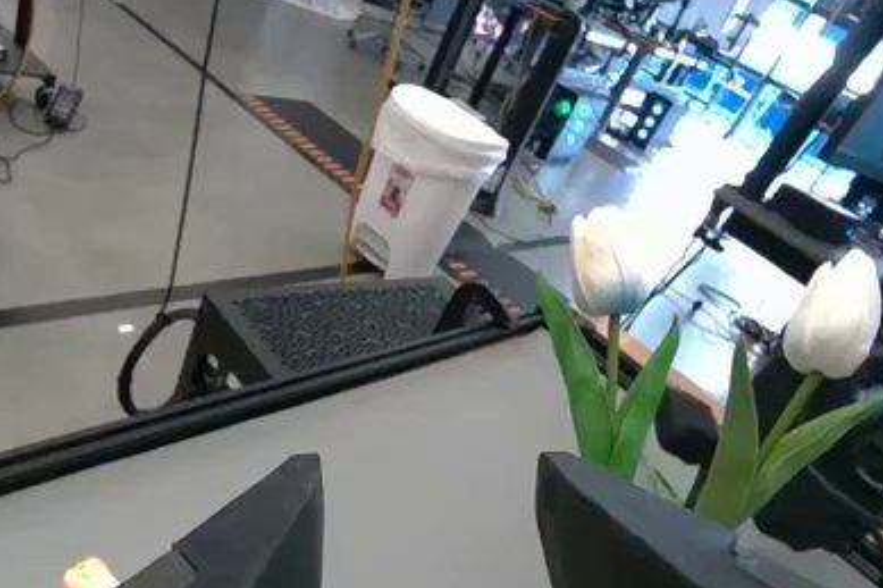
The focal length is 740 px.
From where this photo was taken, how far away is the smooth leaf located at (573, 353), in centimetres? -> 30.6 centimetres.
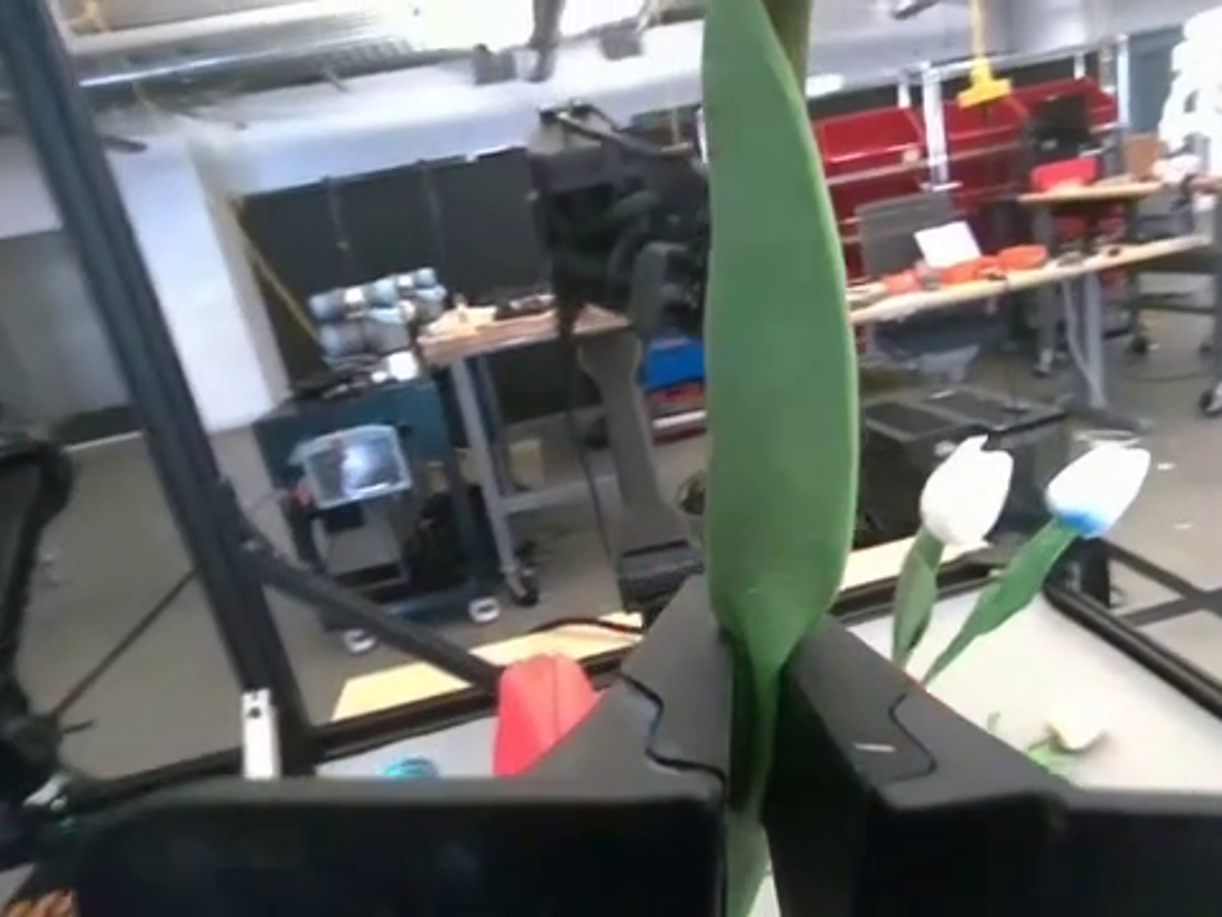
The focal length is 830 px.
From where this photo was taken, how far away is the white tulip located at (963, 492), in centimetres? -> 34.4 centimetres.
